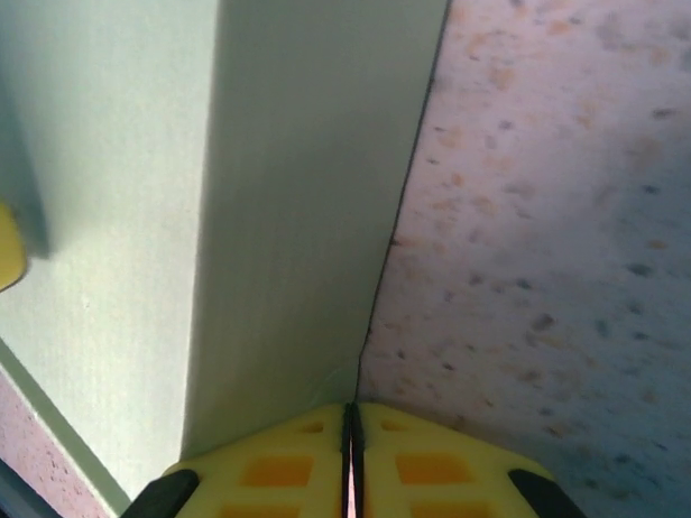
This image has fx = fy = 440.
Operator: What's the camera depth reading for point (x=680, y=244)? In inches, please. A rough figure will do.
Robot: Its depth is about 2 inches.
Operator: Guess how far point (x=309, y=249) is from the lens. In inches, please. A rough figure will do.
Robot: Close to 3 inches.
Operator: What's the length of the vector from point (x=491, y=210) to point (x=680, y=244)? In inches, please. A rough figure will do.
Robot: I'd say 1 inch.
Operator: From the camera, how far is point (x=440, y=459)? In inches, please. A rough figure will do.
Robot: About 3 inches.
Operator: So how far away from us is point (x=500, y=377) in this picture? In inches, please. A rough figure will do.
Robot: 3 inches from the camera.
